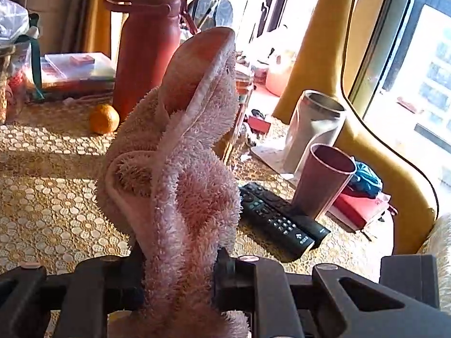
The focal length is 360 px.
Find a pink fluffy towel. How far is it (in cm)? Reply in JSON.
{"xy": [164, 190], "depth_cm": 11.3}
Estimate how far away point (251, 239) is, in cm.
46.9
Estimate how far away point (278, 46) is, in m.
2.885
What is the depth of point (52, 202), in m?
0.441
